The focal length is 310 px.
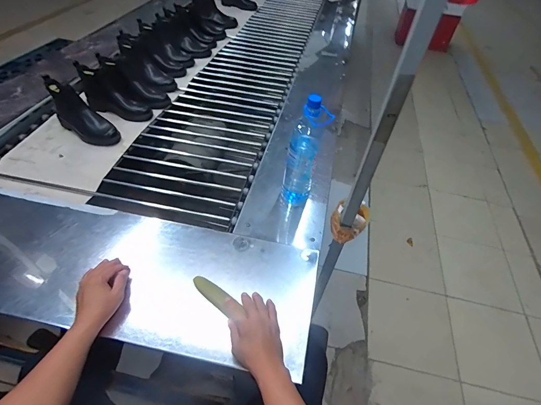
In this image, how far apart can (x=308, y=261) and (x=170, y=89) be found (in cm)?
93.5

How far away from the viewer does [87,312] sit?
584 mm

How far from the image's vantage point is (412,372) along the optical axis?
1215 millimetres

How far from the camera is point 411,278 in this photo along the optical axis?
157.4 cm

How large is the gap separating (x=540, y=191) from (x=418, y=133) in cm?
83.9

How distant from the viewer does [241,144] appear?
114.4 cm

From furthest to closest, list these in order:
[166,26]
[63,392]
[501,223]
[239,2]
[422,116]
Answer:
1. [422,116]
2. [239,2]
3. [501,223]
4. [166,26]
5. [63,392]

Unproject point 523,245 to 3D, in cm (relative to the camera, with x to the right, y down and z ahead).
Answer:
(141.7, 24.3, 167.3)

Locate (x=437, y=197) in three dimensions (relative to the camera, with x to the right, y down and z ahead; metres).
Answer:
(1.068, -0.034, 1.932)

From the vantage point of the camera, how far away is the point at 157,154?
106.1cm

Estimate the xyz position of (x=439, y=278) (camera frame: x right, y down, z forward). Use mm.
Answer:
(870, 392, 1559)

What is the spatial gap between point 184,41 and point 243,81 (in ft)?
1.015

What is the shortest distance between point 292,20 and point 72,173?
5.552ft

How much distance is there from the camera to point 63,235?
0.767 metres

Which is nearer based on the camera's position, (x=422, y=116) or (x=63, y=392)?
(x=63, y=392)

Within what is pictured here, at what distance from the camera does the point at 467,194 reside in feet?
6.325

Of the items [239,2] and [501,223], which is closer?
[501,223]

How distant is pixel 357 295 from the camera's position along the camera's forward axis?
4.826 feet

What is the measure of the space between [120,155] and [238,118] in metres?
0.463

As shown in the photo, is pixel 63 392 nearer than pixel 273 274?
Yes

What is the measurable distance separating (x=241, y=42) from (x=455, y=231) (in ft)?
5.360

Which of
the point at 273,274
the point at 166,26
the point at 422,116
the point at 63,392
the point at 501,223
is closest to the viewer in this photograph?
the point at 63,392

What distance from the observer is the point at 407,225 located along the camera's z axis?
69.19 inches
